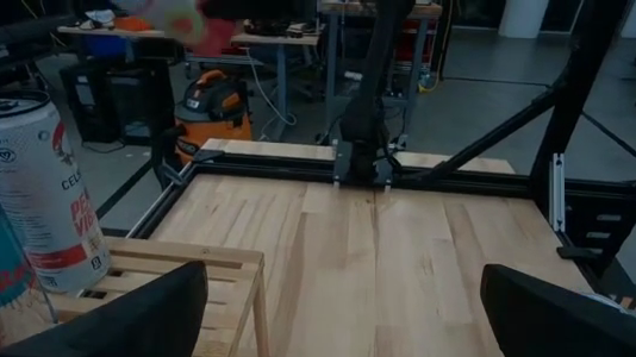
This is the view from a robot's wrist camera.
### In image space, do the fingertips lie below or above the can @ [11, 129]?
below

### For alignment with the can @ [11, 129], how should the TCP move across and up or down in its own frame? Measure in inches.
left: 8.3 inches, then up: 1.0 inches

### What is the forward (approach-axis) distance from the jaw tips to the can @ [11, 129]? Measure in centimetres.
~15.4 centimetres

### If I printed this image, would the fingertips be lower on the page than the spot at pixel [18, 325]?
no

